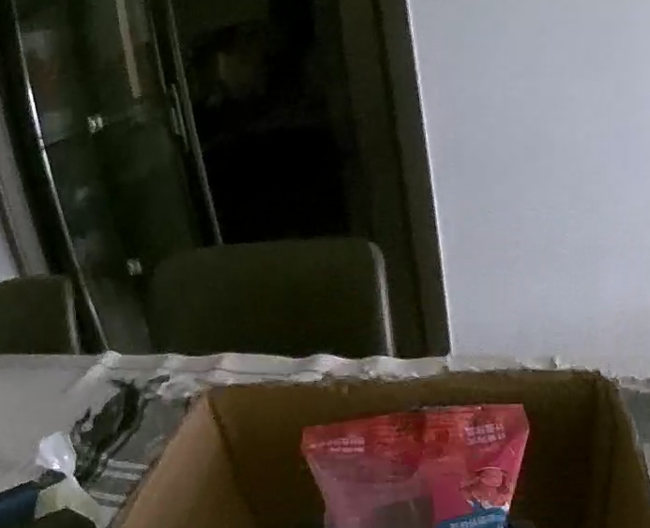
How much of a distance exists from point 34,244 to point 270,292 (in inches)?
63.49

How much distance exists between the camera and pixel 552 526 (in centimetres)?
30.7

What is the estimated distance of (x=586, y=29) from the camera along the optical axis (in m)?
1.06

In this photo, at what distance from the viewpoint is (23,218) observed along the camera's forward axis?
76.45 inches

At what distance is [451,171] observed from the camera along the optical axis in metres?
1.28

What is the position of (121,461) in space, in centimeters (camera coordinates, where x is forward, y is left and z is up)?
(54.2, 21.4, -19.1)

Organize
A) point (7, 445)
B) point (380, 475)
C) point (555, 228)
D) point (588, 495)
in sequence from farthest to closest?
point (555, 228) → point (7, 445) → point (588, 495) → point (380, 475)

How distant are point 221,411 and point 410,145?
1054mm

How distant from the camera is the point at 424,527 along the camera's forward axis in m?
0.11

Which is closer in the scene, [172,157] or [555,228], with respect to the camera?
[555,228]

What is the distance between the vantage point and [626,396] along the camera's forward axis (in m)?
0.46

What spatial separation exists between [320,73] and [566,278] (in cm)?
83.8

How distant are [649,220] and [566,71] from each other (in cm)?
38.3

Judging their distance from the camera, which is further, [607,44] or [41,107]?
[41,107]

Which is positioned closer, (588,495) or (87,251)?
(588,495)

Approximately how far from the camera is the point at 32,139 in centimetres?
183.5

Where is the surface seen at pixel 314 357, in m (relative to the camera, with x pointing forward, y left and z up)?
(0.656, 0.012, -0.106)

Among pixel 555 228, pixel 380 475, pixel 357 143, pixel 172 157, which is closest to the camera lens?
pixel 380 475

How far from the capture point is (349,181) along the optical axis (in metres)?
1.61

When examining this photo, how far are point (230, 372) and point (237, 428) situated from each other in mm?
338

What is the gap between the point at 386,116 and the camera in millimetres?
1419

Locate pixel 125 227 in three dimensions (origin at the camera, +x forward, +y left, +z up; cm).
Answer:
(187.0, 67.0, 14.2)

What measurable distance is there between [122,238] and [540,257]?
134.0cm
